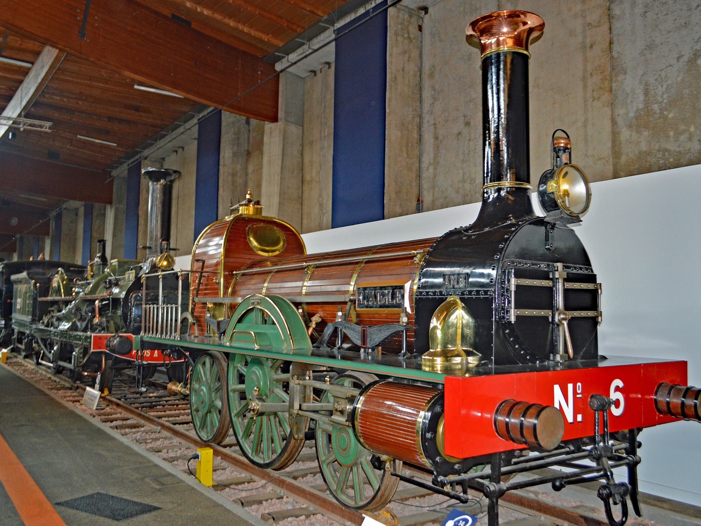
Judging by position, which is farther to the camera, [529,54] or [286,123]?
[286,123]

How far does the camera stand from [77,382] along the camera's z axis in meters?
8.91

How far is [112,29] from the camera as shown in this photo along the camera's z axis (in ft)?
27.5

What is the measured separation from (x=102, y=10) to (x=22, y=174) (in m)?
9.95

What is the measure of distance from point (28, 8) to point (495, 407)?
8243mm

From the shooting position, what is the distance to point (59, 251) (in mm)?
26000

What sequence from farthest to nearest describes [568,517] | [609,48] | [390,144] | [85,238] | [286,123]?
[85,238] > [286,123] > [390,144] > [609,48] > [568,517]

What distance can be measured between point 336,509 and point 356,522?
19cm

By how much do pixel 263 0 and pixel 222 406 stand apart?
6149 mm

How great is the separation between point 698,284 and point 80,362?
797 centimetres

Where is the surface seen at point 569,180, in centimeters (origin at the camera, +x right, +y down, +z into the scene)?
(121, -45, 316)

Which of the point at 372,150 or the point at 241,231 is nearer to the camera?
the point at 241,231

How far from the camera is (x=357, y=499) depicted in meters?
3.48

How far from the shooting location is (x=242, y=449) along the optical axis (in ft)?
15.5

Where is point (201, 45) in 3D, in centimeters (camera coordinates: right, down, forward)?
(-242, -353, 938)

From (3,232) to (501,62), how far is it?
2872 centimetres

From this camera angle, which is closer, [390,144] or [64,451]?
[64,451]

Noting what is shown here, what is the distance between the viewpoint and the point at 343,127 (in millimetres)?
8736

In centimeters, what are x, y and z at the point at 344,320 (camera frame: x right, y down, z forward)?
(-4, 39, 398)

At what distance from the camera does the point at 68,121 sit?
13.8 meters

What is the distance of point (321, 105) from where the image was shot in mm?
10388

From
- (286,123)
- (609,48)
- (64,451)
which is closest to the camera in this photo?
(64,451)

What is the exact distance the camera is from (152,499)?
12.2ft
